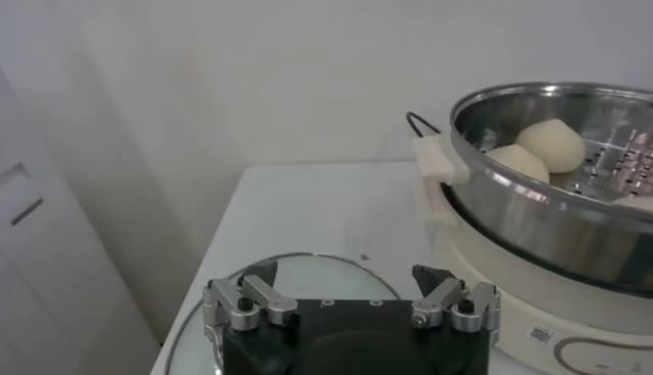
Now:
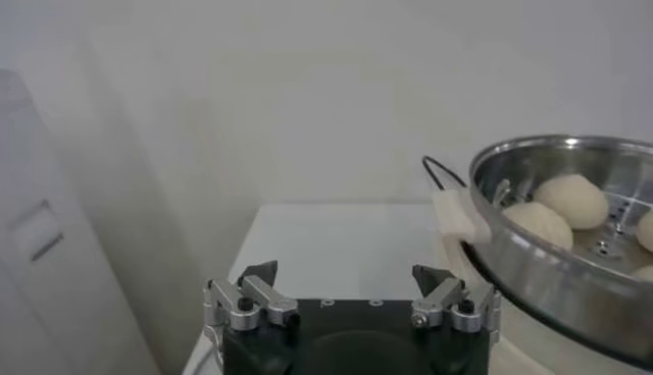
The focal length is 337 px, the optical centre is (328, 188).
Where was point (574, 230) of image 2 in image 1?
[552, 174]
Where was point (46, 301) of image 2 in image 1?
[30, 264]
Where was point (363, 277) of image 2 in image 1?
[348, 231]
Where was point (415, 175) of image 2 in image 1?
[400, 133]
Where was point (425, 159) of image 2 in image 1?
[410, 115]
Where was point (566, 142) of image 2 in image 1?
[545, 89]
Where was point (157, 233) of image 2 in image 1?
[142, 199]
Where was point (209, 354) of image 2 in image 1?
[198, 306]
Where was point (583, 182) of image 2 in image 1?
[561, 126]
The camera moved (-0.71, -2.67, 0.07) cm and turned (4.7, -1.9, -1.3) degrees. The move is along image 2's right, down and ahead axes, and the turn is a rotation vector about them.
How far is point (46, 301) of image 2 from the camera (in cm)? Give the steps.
Match in image 1: (30, 264)
Lens distortion: small
Without the rotation = (30, 264) rotated by (-4.7, 1.9, 1.3) degrees = (41, 284)
Shift in y = 284 - 301 = -17 px
Pixels from centre = 284 - 188 = 96 px
Depth = (focal length · move down - pixels from centre · move ahead) / shift = (337 · (-2.67) - 96 · 0.07) / (-17) = (-899.79 - 6.72) / (-17) = -906.51 / (-17) = 53.3 cm
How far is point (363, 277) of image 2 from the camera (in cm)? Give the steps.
Match in image 1: (348, 231)
Lens distortion: small
Without the rotation = (348, 231) rotated by (-4.7, 1.9, 1.3) degrees = (358, 260)
Shift in y = 260 - 277 = -17 px
Pixels from centre = 260 - 188 = 72 px
Depth = (focal length · move down - pixels from centre · move ahead) / shift = (337 · (-2.67) - 72 · 0.07) / (-17) = (-899.79 - 5.04) / (-17) = -904.83 / (-17) = 53.2 cm
